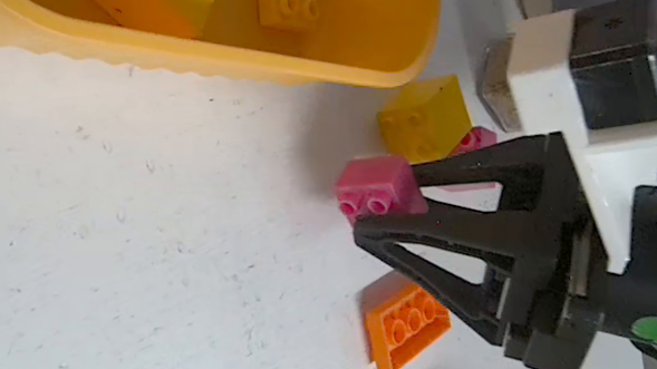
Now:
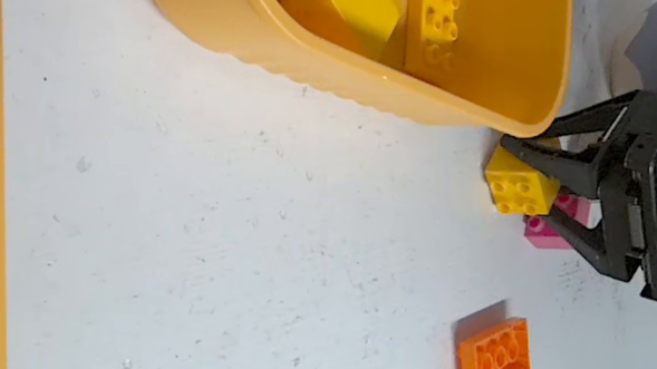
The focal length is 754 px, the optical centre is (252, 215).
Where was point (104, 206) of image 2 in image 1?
out of view
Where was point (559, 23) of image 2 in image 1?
out of view
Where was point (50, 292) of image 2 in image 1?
out of view
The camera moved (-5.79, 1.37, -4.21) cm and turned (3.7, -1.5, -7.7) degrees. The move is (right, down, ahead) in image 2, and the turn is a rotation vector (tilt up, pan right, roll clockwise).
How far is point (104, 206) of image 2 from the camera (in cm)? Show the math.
Same point in image 1: out of view, so can't triangulate
Depth ≈ 27.0 cm
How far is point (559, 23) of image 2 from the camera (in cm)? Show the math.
Same point in image 1: out of view, so can't triangulate
Depth ≈ 39.1 cm
